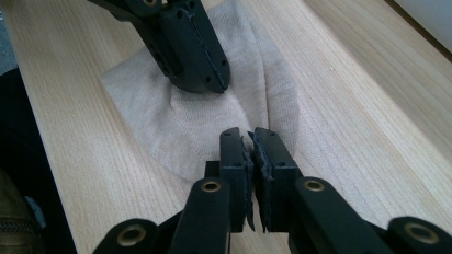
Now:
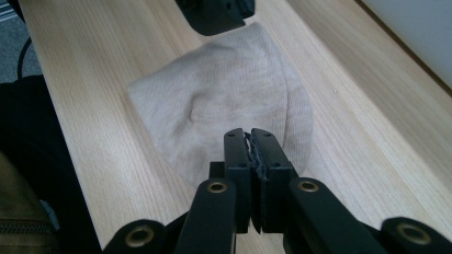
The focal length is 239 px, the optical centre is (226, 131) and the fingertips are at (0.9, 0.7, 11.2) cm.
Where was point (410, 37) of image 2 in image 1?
[416, 7]
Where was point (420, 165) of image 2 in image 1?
[428, 148]
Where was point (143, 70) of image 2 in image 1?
[122, 51]
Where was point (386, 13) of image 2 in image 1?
out of view
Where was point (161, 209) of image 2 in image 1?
[140, 199]
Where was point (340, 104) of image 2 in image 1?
[338, 83]
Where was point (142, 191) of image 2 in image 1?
[119, 179]
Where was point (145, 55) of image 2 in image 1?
[125, 36]
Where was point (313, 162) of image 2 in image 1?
[307, 146]
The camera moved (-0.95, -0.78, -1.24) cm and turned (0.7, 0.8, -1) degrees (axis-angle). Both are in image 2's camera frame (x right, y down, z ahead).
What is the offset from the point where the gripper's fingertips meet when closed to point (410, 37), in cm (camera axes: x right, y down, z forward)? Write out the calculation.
In image 1: (416, 7)
Lens distortion: small
Corrected for the turn = (416, 7) rotated by (-0.7, -0.8, 1) degrees = (412, 15)
Shift in y = 15 - 37 = -22 px
Pixels from centre = 15 - 131 = -116 px
Depth = (focal length * move down - pixels from centre * move ahead) / shift = (239 * (-0.78) - (-116) * (-1.24)) / (-22) = (-186.42 - 143.84) / (-22) = -330.26 / (-22) = 15.0 cm
Right of the camera ~ 11.7 cm
Down from the camera ~ -5.9 cm
Offset = (right, down, depth) - fingertips = (11.7, -5.9, 15.0) - (0.9, 0.7, 11.2) = (10.8, -6.6, 3.8) cm
Is that point where the fingertips would close? no
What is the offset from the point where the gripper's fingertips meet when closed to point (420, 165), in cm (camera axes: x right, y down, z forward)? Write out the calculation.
In image 1: (428, 148)
Lens distortion: small
Corrected for the turn = (428, 148) rotated by (-0.7, -0.8, 1) degrees = (422, 154)
Shift in y = 154 - 165 = -11 px
Pixels from centre = 154 - 131 = 23 px
Depth = (focal length * move down - pixels from centre * move ahead) / shift = (239 * (-0.78) - 23 * (-1.24)) / (-11) = (-186.42 - (-28.52)) / (-11) = -157.9 / (-11) = 14.4 cm
Right of the camera = (x - centre x) * depth / focal length = (420 - 226) * 14.4 / 239 = 11.7 cm
Down from the camera = (y - centre y) * depth / focal length = (165 - 131) * 14.4 / 239 = 2.0 cm
Offset = (right, down, depth) - fingertips = (11.7, 2.0, 14.4) - (0.9, 0.7, 11.2) = (10.8, 1.3, 3.2) cm
Is that point where the fingertips would close? no
